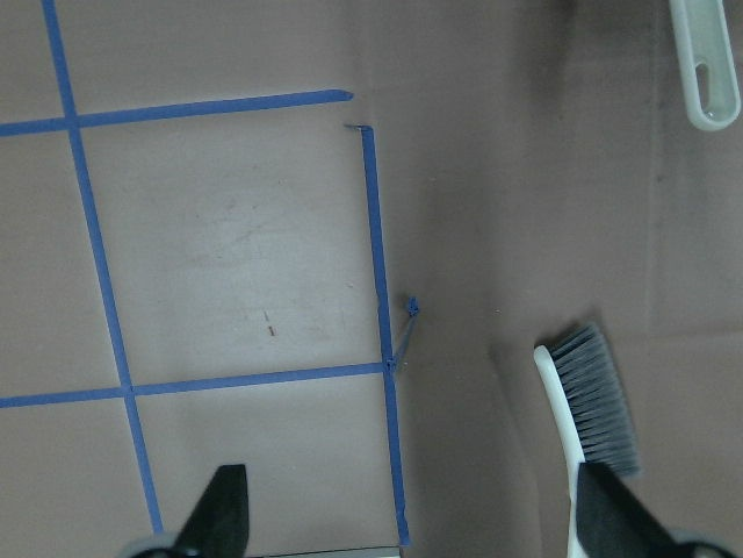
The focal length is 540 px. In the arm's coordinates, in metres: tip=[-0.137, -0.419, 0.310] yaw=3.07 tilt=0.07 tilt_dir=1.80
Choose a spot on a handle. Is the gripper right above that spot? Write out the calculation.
Handle: pixel (700, 28)
Spot straight below the gripper: (383, 279)
Error right in the picture ≈ 0.225 m
Error up in the picture ≈ 0.189 m
Picture right, in the arm's axes = (cos(yaw), sin(yaw)) = (cos(3.07), sin(3.07)) = (-0.997, 0.072)
Picture up, in the arm's axes = (-sin(yaw), cos(yaw)) = (-0.072, -0.997)
Move = error right · picture right + error up · picture up = 0.225 · (-0.997, 0.072) + 0.189 · (-0.072, -0.997) = (-0.238, -0.172) m
Target = tip + move = (-0.137, -0.419) + (-0.238, -0.172) = (-0.375, -0.591) m
Distance to move = √((-0.238)² + (-0.172)²) = 0.294 m
Lined up (within 0.02 m)? 0.294 ≥ 0.02, so no
